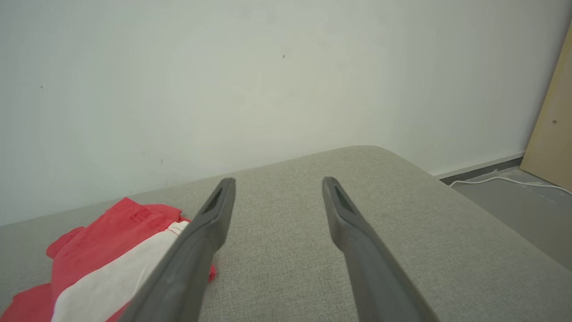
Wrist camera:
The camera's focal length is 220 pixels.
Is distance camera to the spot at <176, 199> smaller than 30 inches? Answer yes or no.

Yes.

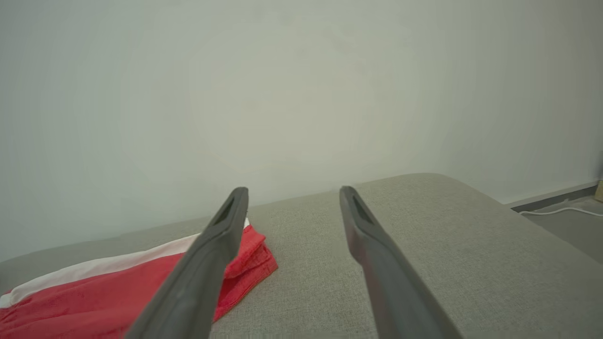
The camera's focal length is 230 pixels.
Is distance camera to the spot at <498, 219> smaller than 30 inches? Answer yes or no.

Yes.

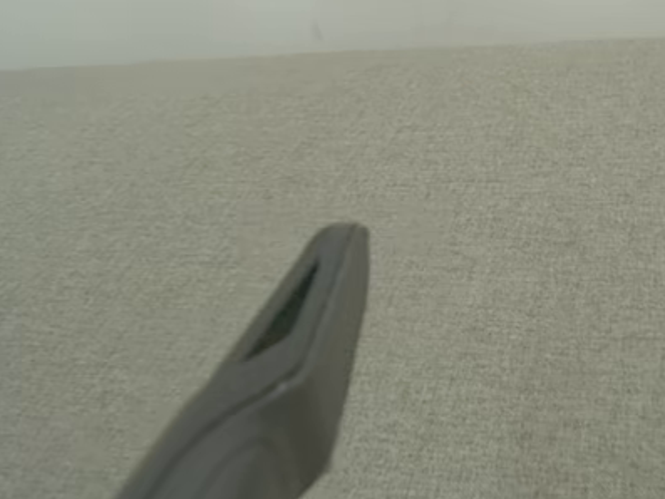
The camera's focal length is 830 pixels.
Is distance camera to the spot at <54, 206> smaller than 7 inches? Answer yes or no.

No.

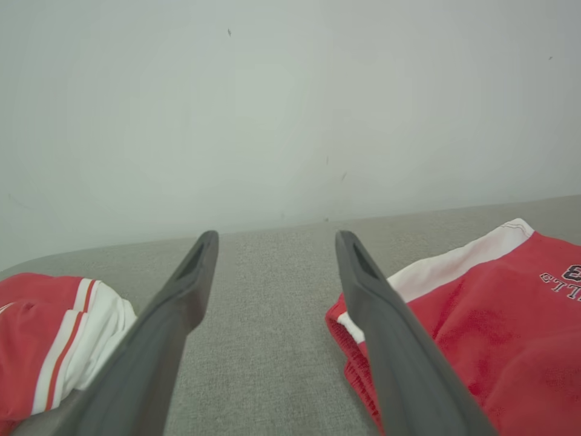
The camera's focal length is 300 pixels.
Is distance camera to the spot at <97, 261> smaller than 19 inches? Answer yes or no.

Yes.

